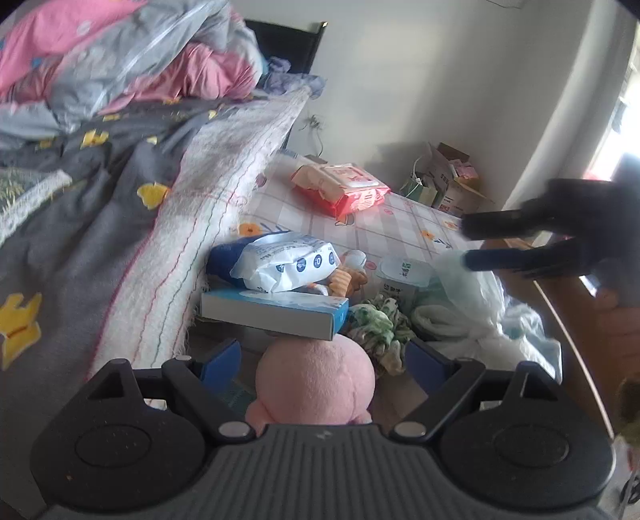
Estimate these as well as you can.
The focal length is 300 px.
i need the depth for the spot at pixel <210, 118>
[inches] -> roughly 25 inches
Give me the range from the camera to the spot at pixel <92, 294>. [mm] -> roughly 167 millimeters
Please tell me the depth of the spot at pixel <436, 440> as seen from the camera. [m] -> roughly 0.06 meters
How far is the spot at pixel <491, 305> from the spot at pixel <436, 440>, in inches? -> roughly 10 inches
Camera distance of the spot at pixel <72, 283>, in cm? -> roughly 16 centimeters
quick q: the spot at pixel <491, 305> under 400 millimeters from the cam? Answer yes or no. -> yes
